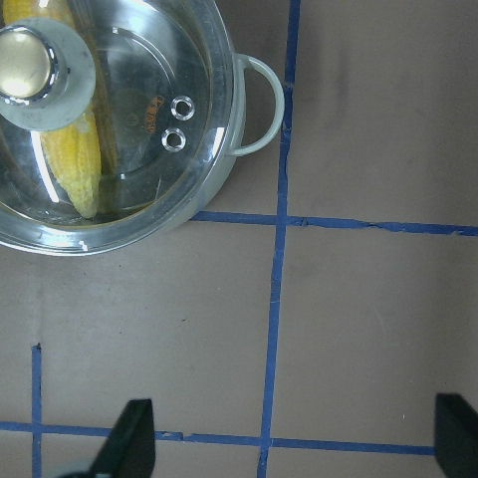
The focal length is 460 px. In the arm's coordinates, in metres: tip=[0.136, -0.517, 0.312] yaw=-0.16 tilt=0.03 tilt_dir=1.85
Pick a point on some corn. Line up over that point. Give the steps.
Corn: at (72, 146)
Spot straight below the gripper: (274, 277)
Gap right in the image ≈ -0.160 m
Gap up in the image ≈ 0.122 m
Image right, in the arm's axes = (cos(yaw), sin(yaw)) = (cos(-0.16), sin(-0.16)) = (0.987, -0.159)
Image up, in the arm's axes = (-sin(yaw), cos(yaw)) = (0.159, 0.987)
Move = gap right * image right + gap up * image up = -0.160 * (0.987, -0.159) + 0.122 * (0.159, 0.987) = (-0.139, 0.146) m
Target = tip + move = (0.136, -0.517) + (-0.139, 0.146) = (-0.003, -0.371) m
Distance to move = sqrt((-0.139)^2 + 0.146^2) = 0.202 m
Lined up before moving (within 0.02 m)? 0.202 >= 0.02, so no
